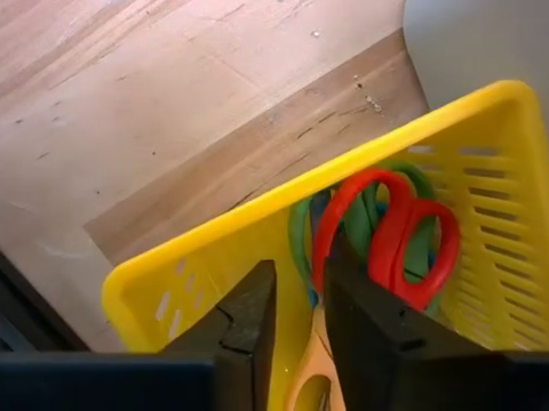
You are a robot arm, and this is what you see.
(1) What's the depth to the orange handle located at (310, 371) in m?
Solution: Around 0.138 metres.
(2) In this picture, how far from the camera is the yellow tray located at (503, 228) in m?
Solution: About 0.114 metres.
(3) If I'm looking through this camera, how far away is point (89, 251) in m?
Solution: Estimated at 0.133 metres.
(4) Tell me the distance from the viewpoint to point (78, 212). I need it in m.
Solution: It's about 0.129 metres away.
